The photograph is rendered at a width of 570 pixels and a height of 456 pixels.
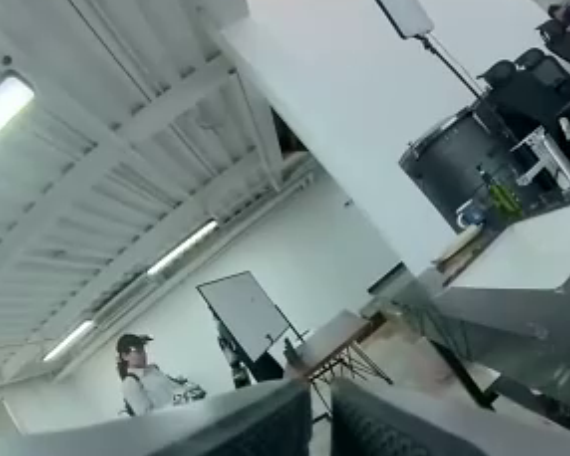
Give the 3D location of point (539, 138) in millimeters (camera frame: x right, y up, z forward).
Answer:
(617, 226, 575)

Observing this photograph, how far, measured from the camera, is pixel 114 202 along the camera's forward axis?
3.082 m

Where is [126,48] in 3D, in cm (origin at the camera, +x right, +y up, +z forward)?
(-107.9, 119.4, 175.6)

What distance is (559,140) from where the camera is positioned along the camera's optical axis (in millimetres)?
1395

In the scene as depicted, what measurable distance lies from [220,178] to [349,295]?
9.818 ft

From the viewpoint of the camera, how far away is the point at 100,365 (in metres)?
4.684

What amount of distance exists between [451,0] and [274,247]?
458.0cm

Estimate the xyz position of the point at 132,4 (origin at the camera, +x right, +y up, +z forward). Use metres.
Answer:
(-0.952, 1.349, 1.511)

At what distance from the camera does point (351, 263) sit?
5.304 metres

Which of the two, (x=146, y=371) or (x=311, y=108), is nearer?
(x=311, y=108)

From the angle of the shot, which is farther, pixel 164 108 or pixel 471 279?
pixel 164 108

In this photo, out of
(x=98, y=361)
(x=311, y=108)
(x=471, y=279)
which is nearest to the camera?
(x=471, y=279)

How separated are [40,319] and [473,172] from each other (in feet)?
17.977

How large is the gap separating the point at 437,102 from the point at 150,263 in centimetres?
439.0

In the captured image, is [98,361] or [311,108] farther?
[98,361]

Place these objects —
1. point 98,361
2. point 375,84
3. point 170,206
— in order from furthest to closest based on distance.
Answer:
point 98,361
point 170,206
point 375,84

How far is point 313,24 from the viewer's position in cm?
277.5

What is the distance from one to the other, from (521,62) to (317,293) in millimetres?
4412

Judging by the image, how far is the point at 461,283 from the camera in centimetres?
68.6

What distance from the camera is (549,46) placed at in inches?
57.48

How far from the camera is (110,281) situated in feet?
13.191

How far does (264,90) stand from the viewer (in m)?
1.901

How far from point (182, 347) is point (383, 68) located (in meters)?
4.999
